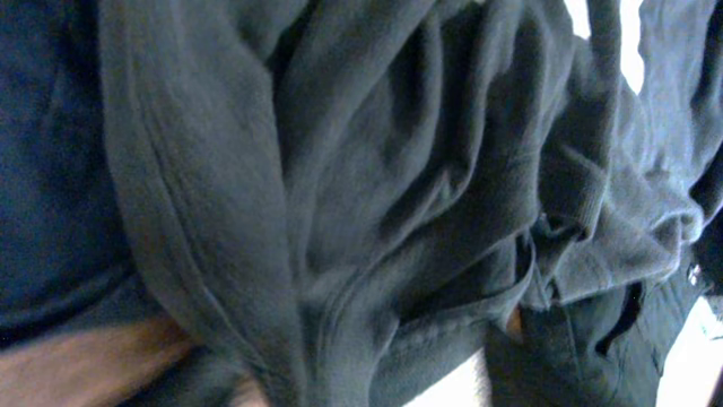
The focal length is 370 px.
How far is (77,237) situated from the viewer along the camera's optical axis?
0.083m

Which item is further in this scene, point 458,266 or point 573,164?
point 573,164

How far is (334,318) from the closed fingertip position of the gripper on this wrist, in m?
0.018

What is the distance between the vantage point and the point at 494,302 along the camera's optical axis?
0.130m

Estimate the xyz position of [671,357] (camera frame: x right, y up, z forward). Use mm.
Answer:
(226, -112, 266)

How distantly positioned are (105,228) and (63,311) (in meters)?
0.020

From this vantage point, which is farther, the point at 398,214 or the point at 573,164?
the point at 573,164

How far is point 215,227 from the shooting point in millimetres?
86

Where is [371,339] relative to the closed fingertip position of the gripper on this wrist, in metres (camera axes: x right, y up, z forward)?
(0.003, -0.010, 0.024)

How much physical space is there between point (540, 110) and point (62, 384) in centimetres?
16.0

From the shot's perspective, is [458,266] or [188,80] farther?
[458,266]

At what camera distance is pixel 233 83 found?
8.8 cm

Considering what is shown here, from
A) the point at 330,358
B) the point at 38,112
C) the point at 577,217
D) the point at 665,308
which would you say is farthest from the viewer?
the point at 665,308

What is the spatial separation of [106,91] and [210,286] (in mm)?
48

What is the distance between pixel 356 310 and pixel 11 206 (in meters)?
0.088

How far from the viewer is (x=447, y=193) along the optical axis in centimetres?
12.6

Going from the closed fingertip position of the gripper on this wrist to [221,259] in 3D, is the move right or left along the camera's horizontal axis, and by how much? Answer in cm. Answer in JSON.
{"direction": "left", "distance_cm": 3.3}

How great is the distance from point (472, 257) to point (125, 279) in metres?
0.103

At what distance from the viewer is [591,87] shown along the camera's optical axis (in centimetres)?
17.0

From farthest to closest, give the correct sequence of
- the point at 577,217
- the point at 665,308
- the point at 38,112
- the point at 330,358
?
1. the point at 665,308
2. the point at 577,217
3. the point at 330,358
4. the point at 38,112

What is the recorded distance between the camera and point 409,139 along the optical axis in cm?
11.6

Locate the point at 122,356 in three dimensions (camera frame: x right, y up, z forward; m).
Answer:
(-0.059, -0.037, 0.088)

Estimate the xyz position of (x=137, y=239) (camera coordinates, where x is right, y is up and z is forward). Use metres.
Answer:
(-0.052, -0.008, 0.084)

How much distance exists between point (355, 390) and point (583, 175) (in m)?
0.132

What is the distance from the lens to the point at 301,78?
0.099 m

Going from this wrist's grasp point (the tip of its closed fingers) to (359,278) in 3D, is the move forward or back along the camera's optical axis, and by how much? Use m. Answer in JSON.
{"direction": "forward", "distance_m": 0.022}

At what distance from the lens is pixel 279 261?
0.308 ft
